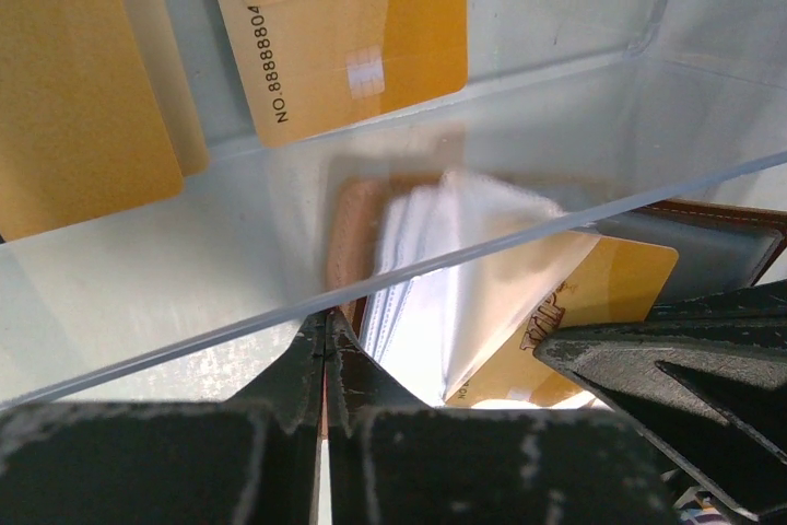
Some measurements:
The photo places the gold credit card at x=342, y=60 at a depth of 4 inches.
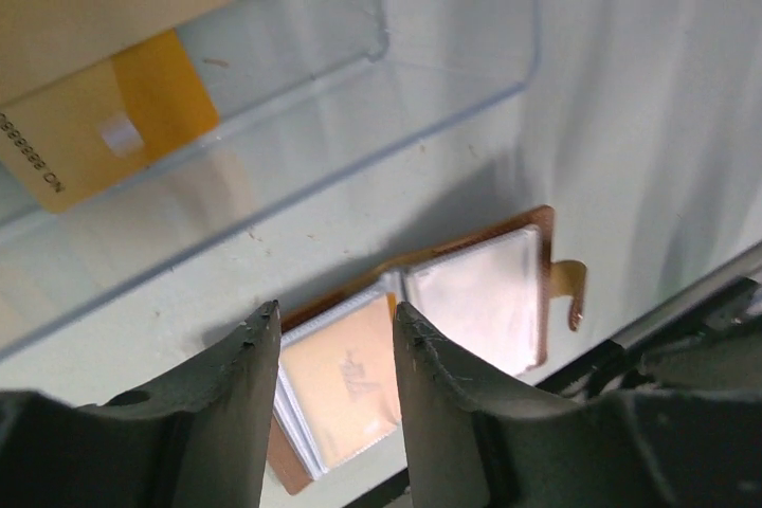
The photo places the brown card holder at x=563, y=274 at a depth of 10 inches.
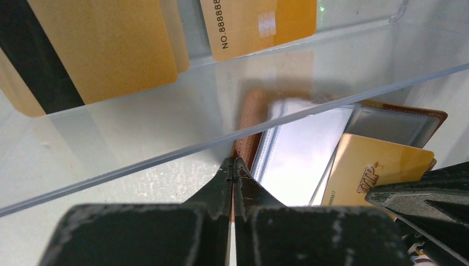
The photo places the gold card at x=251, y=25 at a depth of 4 inches.
